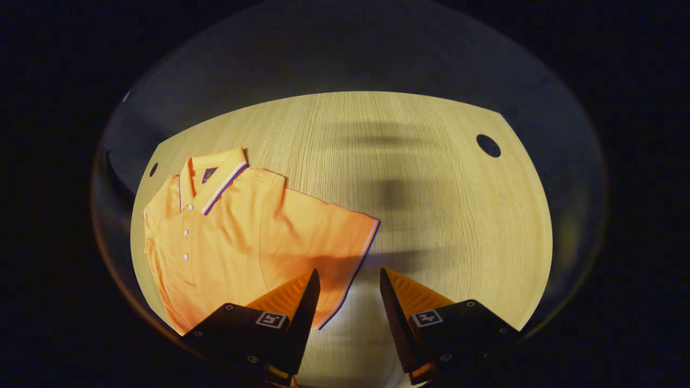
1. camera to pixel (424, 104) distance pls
approximately 22.8 cm
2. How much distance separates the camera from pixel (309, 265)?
approximately 15.5 cm
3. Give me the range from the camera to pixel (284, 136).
approximately 22.0 cm
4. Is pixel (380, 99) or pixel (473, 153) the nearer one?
pixel (473, 153)
